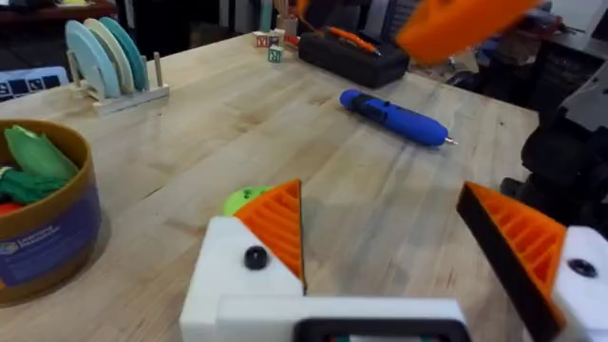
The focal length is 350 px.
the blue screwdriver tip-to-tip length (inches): 9.0
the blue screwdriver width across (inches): 1.6
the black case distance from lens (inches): 30.8
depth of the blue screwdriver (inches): 23.6
